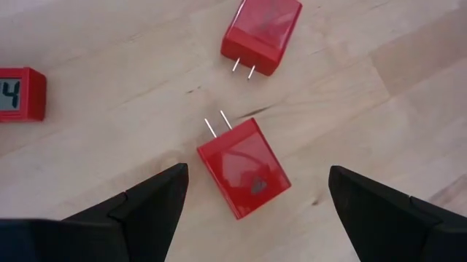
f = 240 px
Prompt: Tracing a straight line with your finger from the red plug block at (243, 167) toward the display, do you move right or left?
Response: left

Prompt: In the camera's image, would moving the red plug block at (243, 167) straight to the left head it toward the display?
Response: yes

